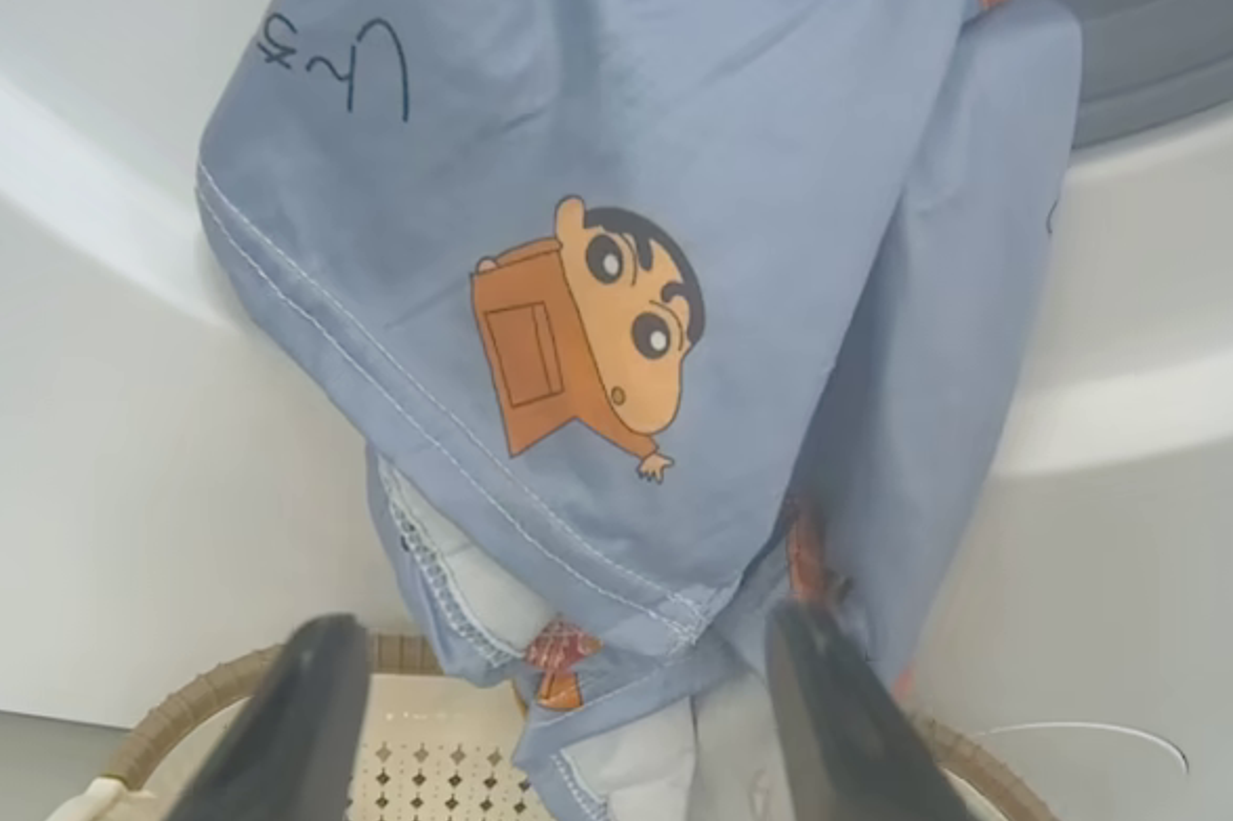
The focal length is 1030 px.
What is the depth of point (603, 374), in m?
0.198
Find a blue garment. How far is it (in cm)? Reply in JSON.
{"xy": [629, 179], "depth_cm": 18.8}
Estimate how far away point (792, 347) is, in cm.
19.5
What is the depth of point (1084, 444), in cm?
24.2
